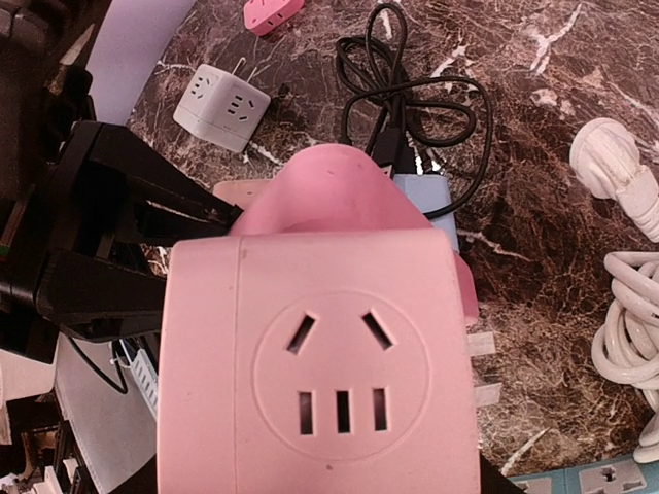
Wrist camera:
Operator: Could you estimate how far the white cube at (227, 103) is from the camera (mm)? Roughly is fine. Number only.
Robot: 257
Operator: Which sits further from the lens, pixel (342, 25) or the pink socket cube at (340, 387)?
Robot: pixel (342, 25)
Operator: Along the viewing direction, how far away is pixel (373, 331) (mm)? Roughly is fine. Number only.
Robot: 62
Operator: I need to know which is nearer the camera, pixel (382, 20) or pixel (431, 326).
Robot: pixel (431, 326)
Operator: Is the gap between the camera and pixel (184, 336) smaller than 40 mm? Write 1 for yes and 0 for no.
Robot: 0
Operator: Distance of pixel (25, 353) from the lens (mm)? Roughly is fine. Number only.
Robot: 87
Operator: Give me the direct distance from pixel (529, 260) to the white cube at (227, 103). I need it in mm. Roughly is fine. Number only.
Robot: 240
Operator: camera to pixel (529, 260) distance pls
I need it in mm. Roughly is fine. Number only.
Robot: 169
